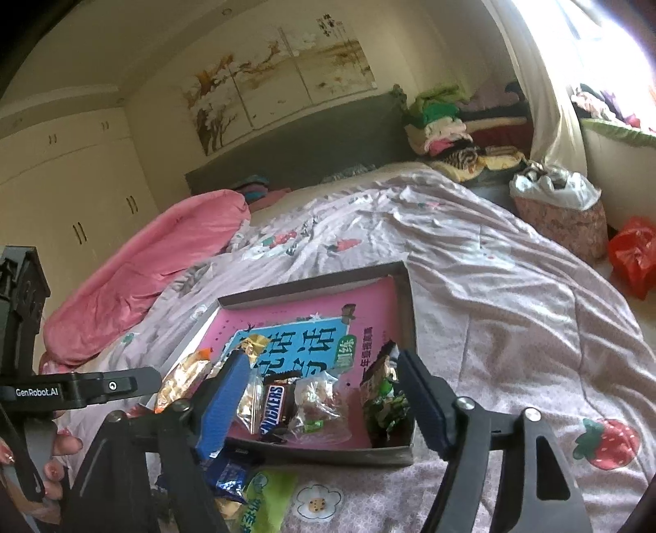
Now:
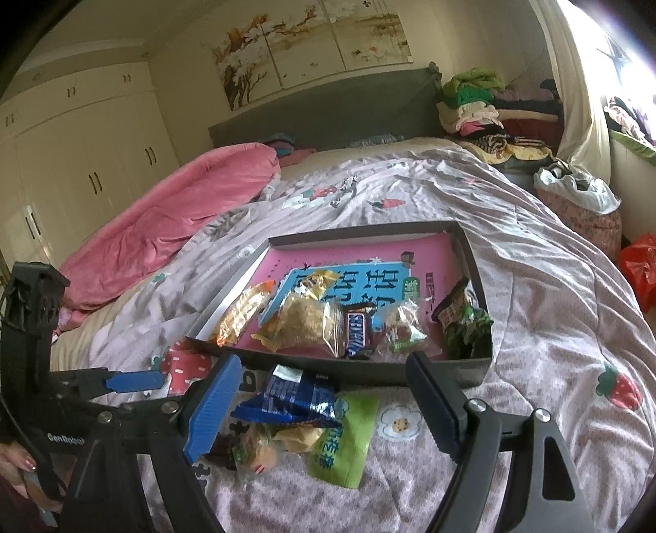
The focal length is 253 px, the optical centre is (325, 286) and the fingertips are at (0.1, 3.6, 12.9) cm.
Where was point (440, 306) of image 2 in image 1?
[365, 375]
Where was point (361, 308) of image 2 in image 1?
[285, 378]
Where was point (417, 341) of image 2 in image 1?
[325, 423]
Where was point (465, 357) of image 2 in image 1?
[378, 445]
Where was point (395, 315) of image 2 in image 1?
[304, 393]
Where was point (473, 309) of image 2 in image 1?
[393, 384]
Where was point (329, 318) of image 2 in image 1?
[249, 392]
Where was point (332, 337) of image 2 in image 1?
[250, 413]
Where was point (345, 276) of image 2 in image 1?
[282, 339]
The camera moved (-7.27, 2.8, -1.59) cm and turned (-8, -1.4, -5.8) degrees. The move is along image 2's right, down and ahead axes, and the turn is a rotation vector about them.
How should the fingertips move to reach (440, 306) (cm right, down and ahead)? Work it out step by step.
Same point in image 1: (365, 375)
Lens distortion: too large to triangulate
Depth by eye ≈ 20.6 cm
Right of the camera ≈ 10.2 cm
Down from the camera ≈ 1.7 cm
Offset = (right, down, depth) - fingertips = (10.2, 1.7, 20.6) - (0.1, 3.6, 12.9) = (10.1, -1.9, 7.7) cm
Would the fingertips close on that exact spot? no
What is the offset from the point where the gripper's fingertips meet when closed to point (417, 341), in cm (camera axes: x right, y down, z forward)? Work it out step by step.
Same point in image 1: (325, 423)
Lens distortion: too large to triangulate
Depth by eye ≈ 17.6 cm
Right of the camera ≈ 6.8 cm
Down from the camera ≈ 4.1 cm
Offset = (right, down, depth) - fingertips = (6.8, 4.1, 17.6) - (0.1, 3.6, 12.9) = (6.7, 0.5, 4.7) cm
Would the fingertips close on that exact spot? no
